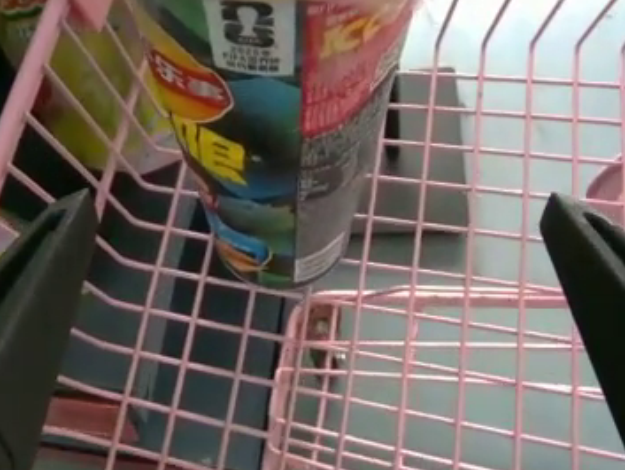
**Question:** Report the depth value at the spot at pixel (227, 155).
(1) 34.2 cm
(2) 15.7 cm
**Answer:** 2

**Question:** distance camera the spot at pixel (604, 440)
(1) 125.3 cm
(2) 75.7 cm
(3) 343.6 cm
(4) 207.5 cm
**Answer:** 2

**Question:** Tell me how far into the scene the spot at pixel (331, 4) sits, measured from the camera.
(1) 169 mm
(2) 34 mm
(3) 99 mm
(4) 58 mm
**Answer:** 3

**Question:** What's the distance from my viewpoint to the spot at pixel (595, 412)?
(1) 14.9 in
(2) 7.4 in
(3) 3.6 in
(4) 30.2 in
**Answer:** 4

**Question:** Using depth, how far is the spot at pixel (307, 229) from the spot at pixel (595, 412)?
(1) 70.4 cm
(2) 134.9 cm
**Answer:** 1

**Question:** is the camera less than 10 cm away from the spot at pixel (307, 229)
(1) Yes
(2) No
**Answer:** 2

